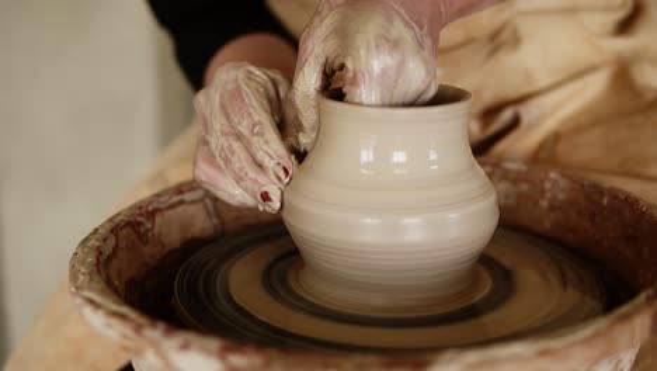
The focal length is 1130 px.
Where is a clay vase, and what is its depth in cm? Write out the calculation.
Location: (389, 204)
Edge pixels: (344, 308), (442, 86)
Apparent span = sqrt((442 - 344)**2 + (308 - 86)**2) = 243 px
Physical span ~ 16.4 cm
Distance = focal length * physical span / apparent span = 1130 * 16.4 / 243 = 76.3 cm
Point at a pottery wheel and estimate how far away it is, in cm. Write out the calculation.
Location: (305, 319)
Edge pixels: (174, 298), (604, 298)
Apparent span = 604 - 174 = 430 px
Physical span ~ 30.5 cm
Distance = focal length * physical span / apparent span = 1130 * 30.5 / 430 = 80.2 cm
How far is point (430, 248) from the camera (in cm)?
76.3
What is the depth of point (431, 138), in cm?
76.2
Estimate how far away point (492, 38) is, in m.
1.05
